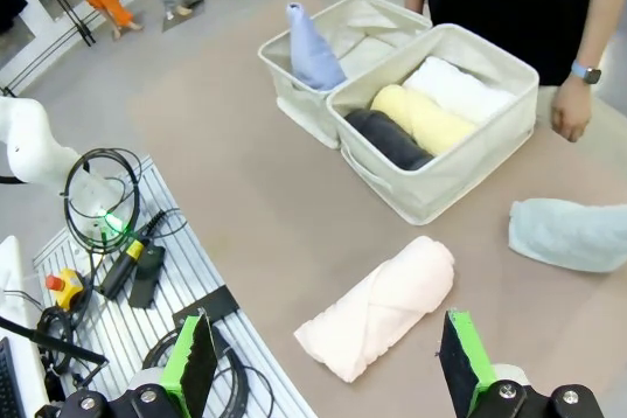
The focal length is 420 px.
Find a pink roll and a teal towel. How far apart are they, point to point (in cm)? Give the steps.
Pink roll: at (359, 328), depth ≈ 50.8 cm
Teal towel: at (558, 232), depth ≈ 50.2 cm
Gap across the image ≈ 28.9 cm
Depth gap = 50.8 − 50.2 = 0.6 cm
Distance = √(gap across the image² + depth gap²) = √(28.9² + 0.6²) = 28.9 cm
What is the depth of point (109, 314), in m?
0.877
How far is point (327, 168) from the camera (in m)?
0.750
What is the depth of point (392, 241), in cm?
64.6
